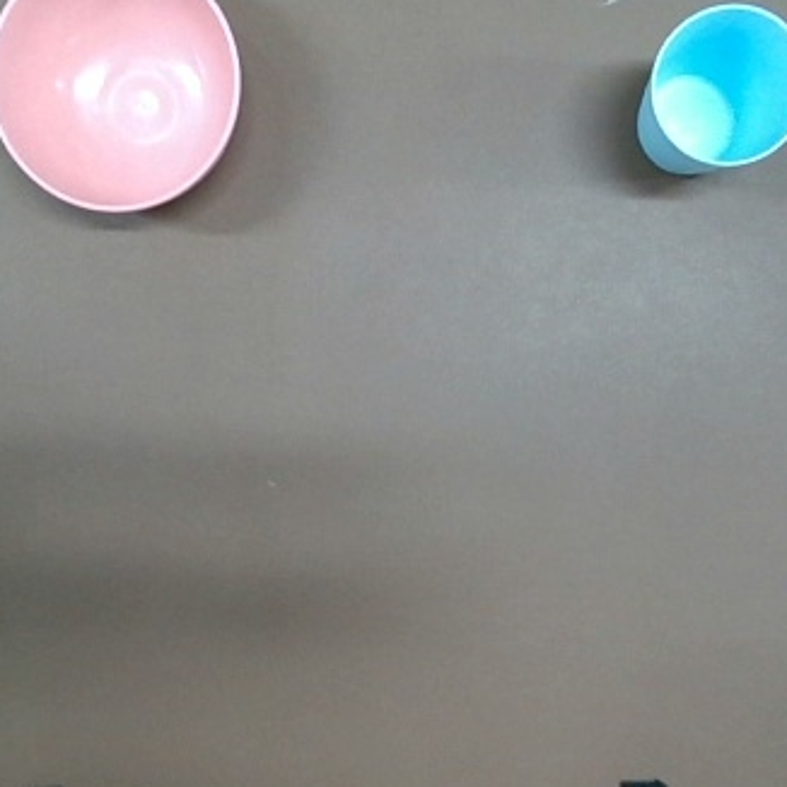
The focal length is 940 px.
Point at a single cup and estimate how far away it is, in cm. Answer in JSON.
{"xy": [730, 88], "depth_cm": 51.4}
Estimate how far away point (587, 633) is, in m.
0.566
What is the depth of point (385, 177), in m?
0.540
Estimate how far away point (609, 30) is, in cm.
52.6
